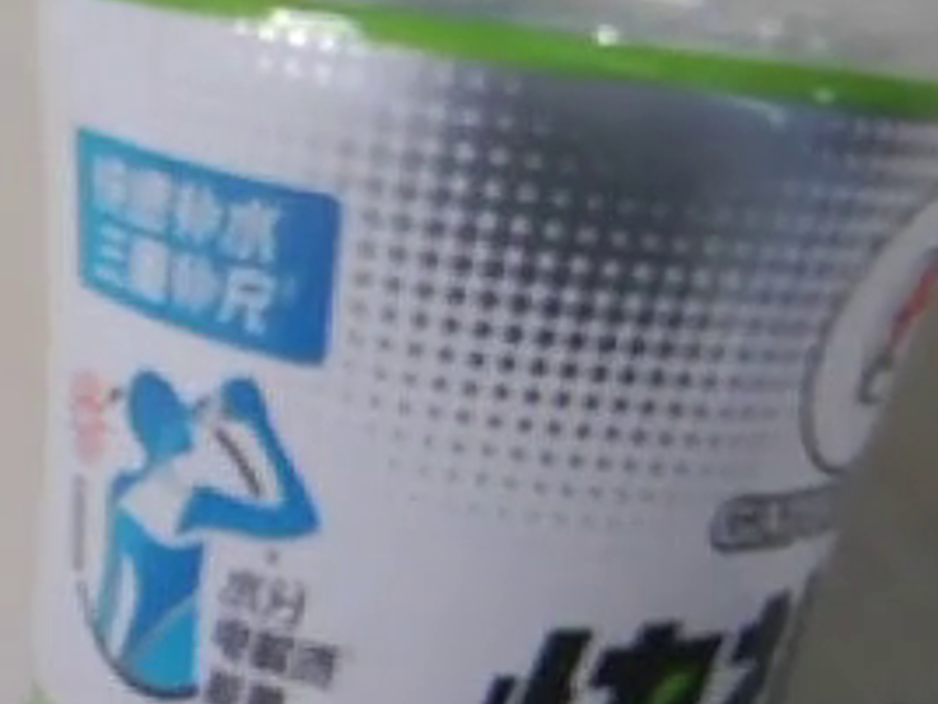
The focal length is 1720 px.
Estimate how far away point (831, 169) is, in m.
0.102
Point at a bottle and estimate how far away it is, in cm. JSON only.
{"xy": [523, 15], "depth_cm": 10.1}
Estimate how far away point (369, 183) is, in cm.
10.1
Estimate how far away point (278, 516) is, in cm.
10.9
